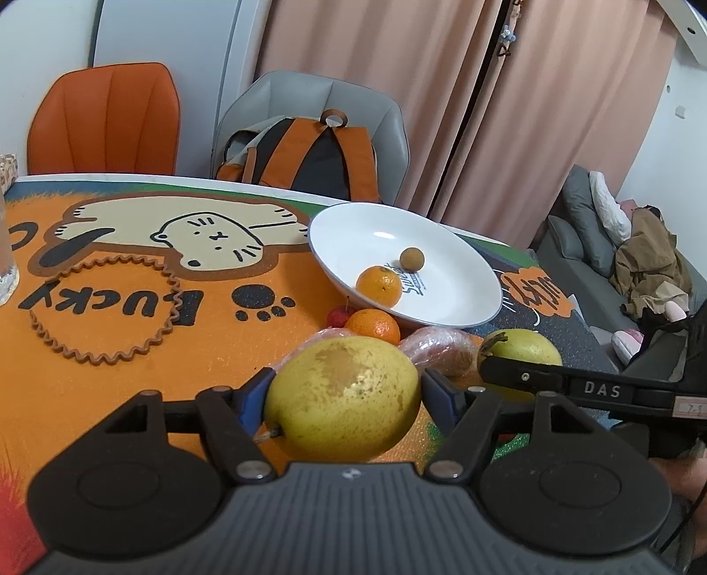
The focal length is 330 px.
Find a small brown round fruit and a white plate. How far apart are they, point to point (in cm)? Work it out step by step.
Small brown round fruit: at (411, 258), depth ~ 34.4 cm
White plate: at (455, 290), depth ~ 34.9 cm
Offset across the image ~ 6.1 cm
Depth offset = 34.9 - 34.4 = 0.5 cm
Total distance = sqrt(offset across the image**2 + depth offset**2) = sqrt(6.1**2 + 0.5**2) = 6.1 cm
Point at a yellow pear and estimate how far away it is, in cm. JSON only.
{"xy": [344, 400], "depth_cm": 10.7}
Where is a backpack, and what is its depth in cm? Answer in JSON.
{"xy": [303, 154], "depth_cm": 64.8}
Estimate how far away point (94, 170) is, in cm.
68.3
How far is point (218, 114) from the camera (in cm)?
84.0
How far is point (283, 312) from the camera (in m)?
0.265
